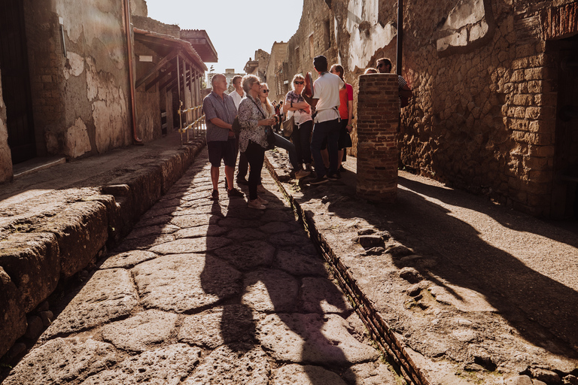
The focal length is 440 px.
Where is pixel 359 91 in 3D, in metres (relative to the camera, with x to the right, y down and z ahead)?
(0.75, -1.08, 4.68)

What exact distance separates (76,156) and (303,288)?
16.7 feet

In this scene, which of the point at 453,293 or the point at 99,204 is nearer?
the point at 453,293

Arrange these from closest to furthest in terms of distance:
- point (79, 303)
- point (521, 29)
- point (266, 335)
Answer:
point (266, 335) → point (79, 303) → point (521, 29)

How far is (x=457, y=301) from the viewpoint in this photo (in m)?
2.29

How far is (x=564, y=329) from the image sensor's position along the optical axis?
2033mm

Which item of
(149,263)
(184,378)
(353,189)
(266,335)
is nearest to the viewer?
(184,378)

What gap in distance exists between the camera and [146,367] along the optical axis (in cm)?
204

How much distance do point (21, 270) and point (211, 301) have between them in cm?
104

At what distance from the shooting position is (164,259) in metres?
3.49

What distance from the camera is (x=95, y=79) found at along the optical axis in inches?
303

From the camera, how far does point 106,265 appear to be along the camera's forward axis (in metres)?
3.44

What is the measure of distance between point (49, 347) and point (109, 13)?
818 cm

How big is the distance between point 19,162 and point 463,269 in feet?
18.5

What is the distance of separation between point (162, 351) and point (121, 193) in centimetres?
246

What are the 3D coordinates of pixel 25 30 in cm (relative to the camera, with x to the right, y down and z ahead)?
(-364, -224, 610)

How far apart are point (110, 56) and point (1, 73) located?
10.8ft

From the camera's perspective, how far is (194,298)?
276cm

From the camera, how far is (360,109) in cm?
465

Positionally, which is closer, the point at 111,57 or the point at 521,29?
the point at 521,29

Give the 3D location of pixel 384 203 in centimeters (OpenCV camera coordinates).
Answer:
(100, 11, 461)

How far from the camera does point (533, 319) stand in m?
2.12

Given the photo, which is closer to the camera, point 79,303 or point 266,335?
point 266,335
